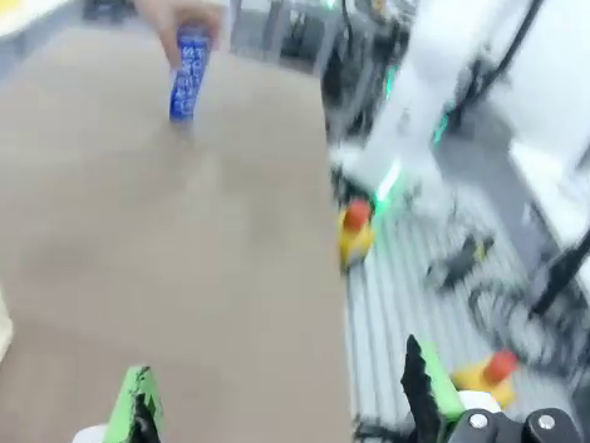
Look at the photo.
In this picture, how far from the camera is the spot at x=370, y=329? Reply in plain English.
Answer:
The depth at the spot at x=370, y=329 is 679 mm.
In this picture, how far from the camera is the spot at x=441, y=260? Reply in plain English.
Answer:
The depth at the spot at x=441, y=260 is 824 mm.
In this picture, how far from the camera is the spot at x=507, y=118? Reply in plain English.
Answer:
The depth at the spot at x=507, y=118 is 3517 mm.
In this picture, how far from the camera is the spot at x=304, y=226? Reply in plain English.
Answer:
The depth at the spot at x=304, y=226 is 593 mm.
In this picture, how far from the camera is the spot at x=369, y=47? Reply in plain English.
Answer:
The depth at the spot at x=369, y=47 is 2433 mm.
